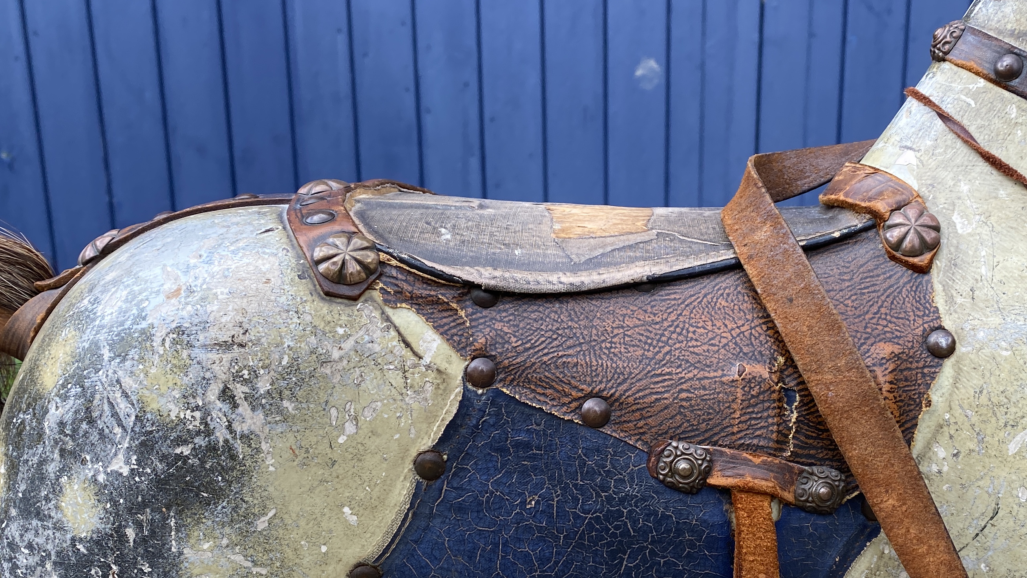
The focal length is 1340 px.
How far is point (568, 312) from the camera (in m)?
0.60
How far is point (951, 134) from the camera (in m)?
0.63
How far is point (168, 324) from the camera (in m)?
0.58
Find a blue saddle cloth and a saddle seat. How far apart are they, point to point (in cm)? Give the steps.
Blue saddle cloth: at (576, 540), depth: about 60.6 cm
Saddle seat: at (565, 237), depth: about 64.9 cm
Gap in the image plane: about 14.3 cm
Depth gap = 64.9 - 60.6 = 4.3 cm
Total distance = sqrt(gap in the image plane^2 + depth gap^2) = sqrt(14.3^2 + 4.3^2) = 14.9 cm
